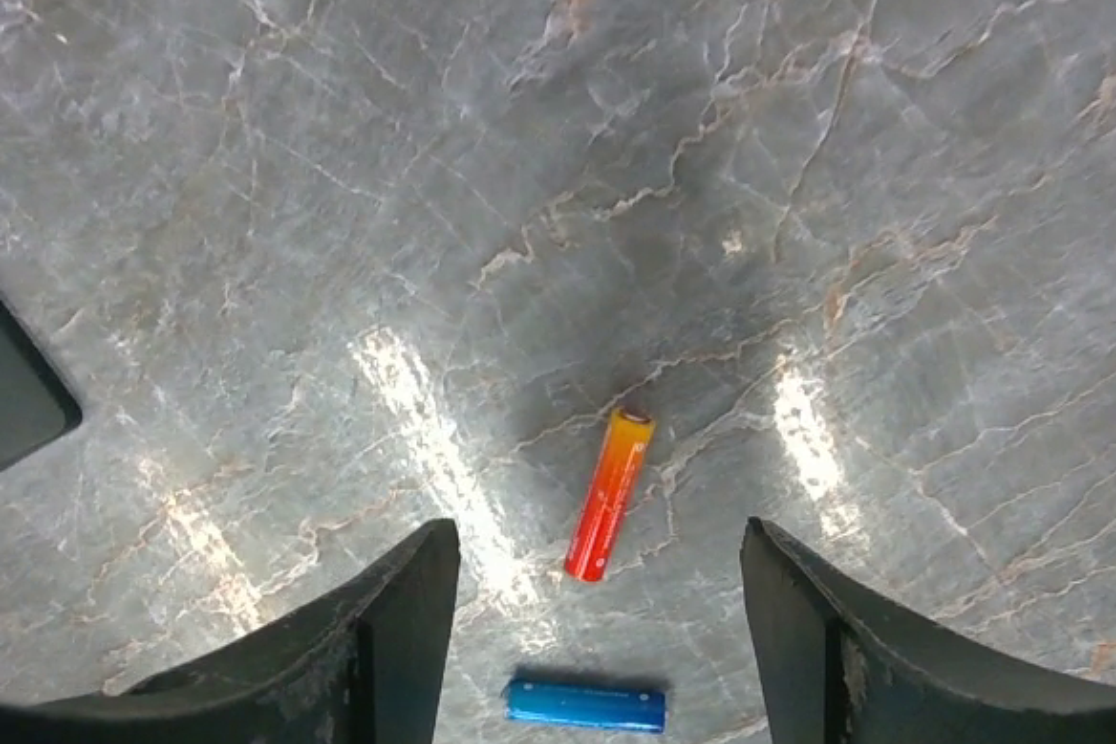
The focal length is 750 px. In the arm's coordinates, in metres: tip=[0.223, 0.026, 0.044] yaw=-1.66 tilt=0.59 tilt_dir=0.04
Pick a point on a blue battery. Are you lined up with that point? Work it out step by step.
Blue battery: pixel (541, 702)
Going straight down, the gripper lands at: (607, 489)
Error right in the image ≈ -0.019 m
Error up in the image ≈ -0.061 m
Image right, in the arm's axes = (cos(yaw), sin(yaw)) = (cos(-1.66), sin(-1.66)) = (-0.089, -0.996)
Image up, in the arm's axes = (-sin(yaw), cos(yaw)) = (0.996, -0.089)
Move = error right × image right + error up × image up = -0.019 × (-0.089, -0.996) + (-0.061) × (0.996, -0.089) = (-0.059, 0.024) m
Target = tip + move = (0.223, 0.026) + (-0.059, 0.024) = (0.164, 0.050) m
Length of the move = √((-0.059)² + 0.024²) = 0.064 m
Lined up (within 0.02 m)? 0.064 ≥ 0.02, so no
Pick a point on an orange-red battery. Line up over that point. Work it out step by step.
Orange-red battery: pixel (631, 433)
Going straight down, the gripper lands at: (607, 489)
Error right in the image ≈ 0.005 m
Error up in the image ≈ 0.014 m
Image right, in the arm's axes = (cos(yaw), sin(yaw)) = (cos(-1.66), sin(-1.66)) = (-0.089, -0.996)
Image up, in the arm's axes = (-sin(yaw), cos(yaw)) = (0.996, -0.089)
Move = error right × image right + error up × image up = 0.005 × (-0.089, -0.996) + 0.014 × (0.996, -0.089) = (0.013, -0.006) m
Target = tip + move = (0.223, 0.026) + (0.013, -0.006) = (0.236, 0.020) m
Length of the move = √(0.013² + (-0.006)²) = 0.014 m
Lined up before the move (within 0.02 m)? 0.014 < 0.02, so yes
